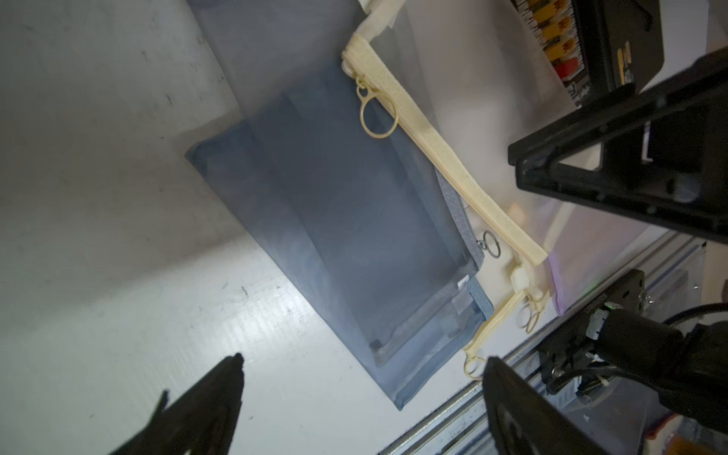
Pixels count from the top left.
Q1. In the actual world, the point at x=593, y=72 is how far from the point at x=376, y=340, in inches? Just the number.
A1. 11.1

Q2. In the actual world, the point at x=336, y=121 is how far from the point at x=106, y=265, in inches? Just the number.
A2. 5.9

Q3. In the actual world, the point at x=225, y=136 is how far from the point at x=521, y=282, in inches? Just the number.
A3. 10.4

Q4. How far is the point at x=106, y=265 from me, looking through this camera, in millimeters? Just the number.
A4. 137

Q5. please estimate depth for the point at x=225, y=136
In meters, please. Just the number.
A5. 0.144

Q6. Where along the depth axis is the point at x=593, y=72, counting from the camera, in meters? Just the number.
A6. 0.218

